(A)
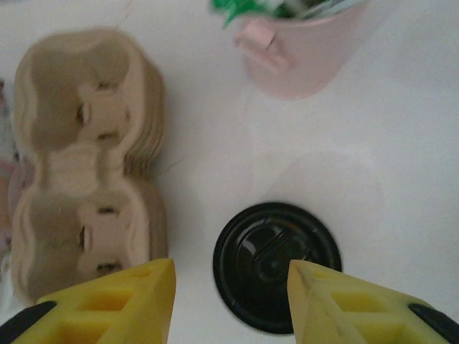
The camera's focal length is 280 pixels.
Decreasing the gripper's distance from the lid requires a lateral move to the right.
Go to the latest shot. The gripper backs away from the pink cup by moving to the left.
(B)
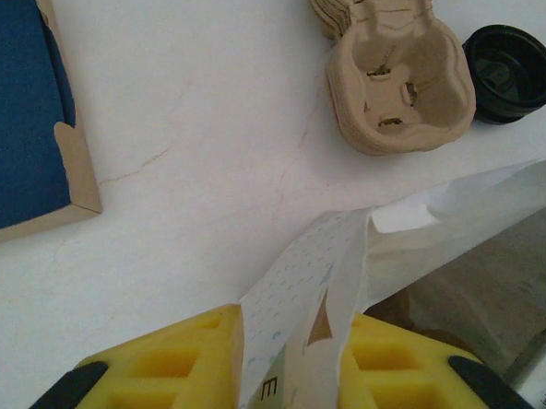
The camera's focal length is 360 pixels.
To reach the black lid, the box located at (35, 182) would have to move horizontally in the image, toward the right.
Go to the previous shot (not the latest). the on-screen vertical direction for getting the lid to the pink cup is up
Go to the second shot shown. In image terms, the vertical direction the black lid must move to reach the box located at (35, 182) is down.
